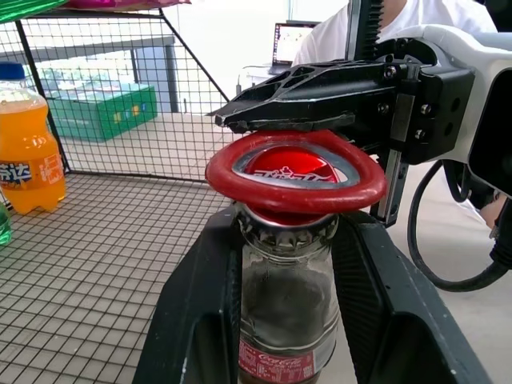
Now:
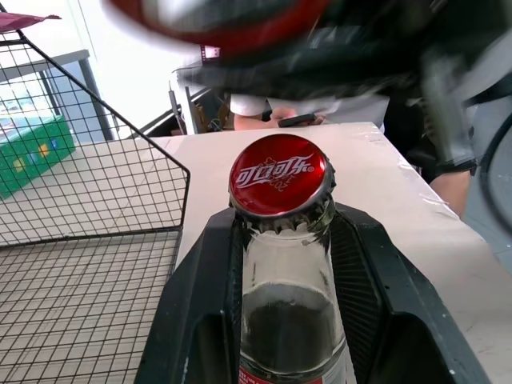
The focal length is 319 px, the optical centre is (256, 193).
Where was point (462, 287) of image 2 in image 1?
[472, 268]
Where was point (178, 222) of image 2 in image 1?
hidden
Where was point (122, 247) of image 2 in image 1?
[192, 189]
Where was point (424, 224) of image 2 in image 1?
[451, 220]
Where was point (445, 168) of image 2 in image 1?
moved
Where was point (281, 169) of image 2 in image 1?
moved
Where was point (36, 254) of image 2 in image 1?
[125, 183]
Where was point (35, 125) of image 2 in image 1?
[133, 88]
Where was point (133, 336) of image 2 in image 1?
hidden
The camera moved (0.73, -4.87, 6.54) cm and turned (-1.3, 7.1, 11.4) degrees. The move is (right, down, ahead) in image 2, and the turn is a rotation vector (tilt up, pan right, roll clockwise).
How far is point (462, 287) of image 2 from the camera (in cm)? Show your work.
In image 1: (472, 268)
Lens distortion: small
Without the rotation = (472, 268) rotated by (1.3, -7.1, -11.4) degrees = (427, 218)
Shift in y = 218 - 287 = -69 px
Pixels from centre = 218 - 193 = 25 px
Depth = (focal length * move down - pixels from centre * move ahead) / shift = (319 * (-4.87) - 25 * 6.54) / (-69) = (-1553.53 - 163.5) / (-69) = -1717.03 / (-69) = 24.9 cm
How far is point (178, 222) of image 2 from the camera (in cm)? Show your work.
In image 1: hidden, so can't triangulate
Estimated depth: about 36.3 cm
